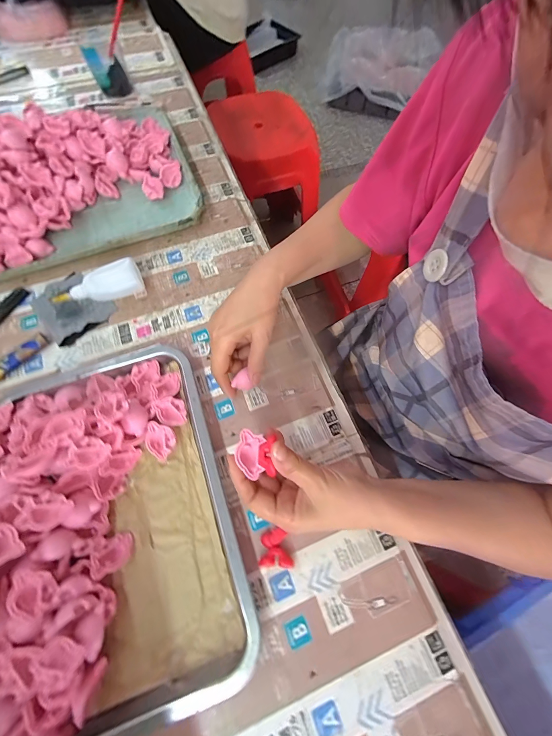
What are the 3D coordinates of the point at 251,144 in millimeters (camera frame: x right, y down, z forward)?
(-65, -622, 818)

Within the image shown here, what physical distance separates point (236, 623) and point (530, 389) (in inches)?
11.79

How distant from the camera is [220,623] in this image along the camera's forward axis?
26.2 cm

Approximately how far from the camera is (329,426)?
0.322 m

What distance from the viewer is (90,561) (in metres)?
0.261

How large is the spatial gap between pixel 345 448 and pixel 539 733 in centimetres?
54.0

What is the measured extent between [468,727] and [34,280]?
0.641 metres

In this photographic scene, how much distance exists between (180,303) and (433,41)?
6.987 feet

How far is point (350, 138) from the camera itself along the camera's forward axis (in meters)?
1.540

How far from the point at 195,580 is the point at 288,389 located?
20.1cm

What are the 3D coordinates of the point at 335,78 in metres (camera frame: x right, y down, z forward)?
(0.303, -1.444, 1.455)

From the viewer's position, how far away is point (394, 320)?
0.962 ft

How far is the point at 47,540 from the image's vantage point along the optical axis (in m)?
0.257

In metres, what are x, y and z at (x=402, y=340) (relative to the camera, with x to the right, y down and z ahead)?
(0.123, -0.026, 0.282)

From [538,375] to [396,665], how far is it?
0.854ft

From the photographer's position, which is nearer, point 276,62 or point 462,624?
point 462,624

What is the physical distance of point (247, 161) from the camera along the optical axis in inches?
31.16

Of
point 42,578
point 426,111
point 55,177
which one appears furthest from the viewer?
point 55,177

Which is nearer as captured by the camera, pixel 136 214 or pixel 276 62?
pixel 136 214

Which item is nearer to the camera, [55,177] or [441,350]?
[441,350]

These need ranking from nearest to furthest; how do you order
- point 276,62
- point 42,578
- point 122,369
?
point 42,578
point 122,369
point 276,62

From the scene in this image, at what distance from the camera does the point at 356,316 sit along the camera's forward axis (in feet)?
1.623

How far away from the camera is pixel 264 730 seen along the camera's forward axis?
235mm
